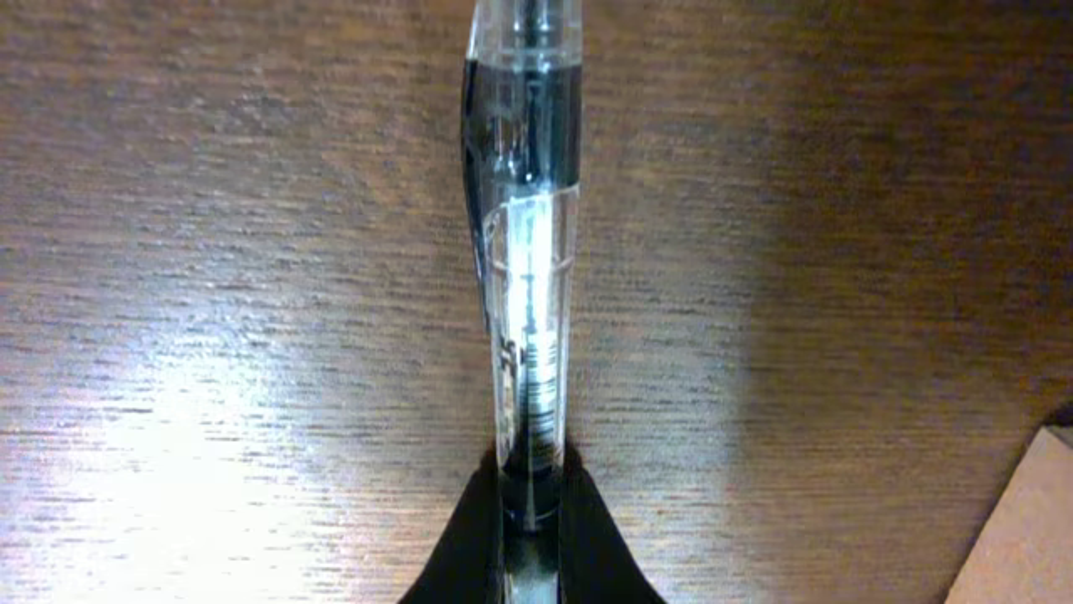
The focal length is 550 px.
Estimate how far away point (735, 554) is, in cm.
11.0
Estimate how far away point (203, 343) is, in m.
0.086
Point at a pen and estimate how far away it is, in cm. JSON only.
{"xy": [523, 57], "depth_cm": 6.2}
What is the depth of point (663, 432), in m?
0.095
